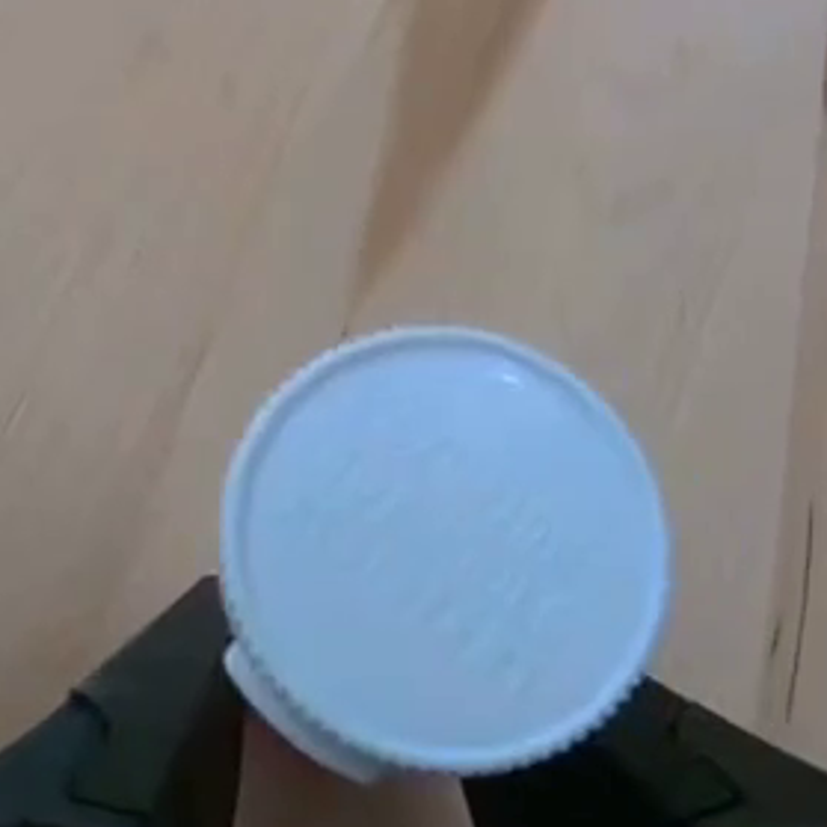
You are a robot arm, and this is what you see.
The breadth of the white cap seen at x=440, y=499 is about 1.2 in.
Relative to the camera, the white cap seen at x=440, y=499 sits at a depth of 2.5 in.
